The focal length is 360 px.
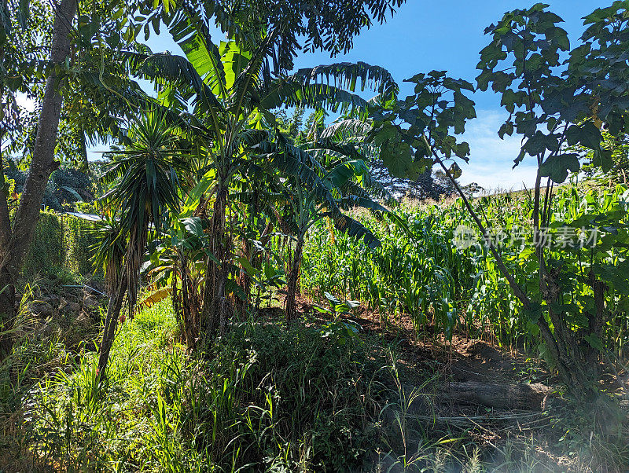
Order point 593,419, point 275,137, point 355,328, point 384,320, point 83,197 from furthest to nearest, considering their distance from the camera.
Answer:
point 83,197
point 384,320
point 275,137
point 355,328
point 593,419

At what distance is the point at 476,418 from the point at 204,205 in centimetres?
384

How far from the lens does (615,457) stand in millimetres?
2391

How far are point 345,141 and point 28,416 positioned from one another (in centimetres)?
582

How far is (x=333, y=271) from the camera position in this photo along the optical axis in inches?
287

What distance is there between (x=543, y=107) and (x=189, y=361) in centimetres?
410

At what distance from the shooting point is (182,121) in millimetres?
4270

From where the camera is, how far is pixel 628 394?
2770 mm

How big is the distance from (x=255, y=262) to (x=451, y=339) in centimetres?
296

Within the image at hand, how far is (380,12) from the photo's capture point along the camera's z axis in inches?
160

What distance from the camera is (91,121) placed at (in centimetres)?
376

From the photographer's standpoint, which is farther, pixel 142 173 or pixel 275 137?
pixel 275 137

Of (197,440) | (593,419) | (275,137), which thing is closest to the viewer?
(593,419)

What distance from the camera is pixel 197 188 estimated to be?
408 cm

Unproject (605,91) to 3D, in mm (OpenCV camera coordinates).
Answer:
(1711, -854, 2100)

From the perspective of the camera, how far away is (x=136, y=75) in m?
4.56

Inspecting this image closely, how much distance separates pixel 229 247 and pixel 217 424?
6.59 ft

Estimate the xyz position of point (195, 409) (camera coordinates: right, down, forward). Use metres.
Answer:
(-1.02, 1.49, 3.06)

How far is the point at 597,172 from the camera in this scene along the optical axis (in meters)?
5.67

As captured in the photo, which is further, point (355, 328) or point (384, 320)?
point (384, 320)

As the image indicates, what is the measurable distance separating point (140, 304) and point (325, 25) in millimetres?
4605

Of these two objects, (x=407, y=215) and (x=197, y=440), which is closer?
(x=197, y=440)

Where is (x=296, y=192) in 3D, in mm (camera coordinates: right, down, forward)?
(-251, -620, 5066)
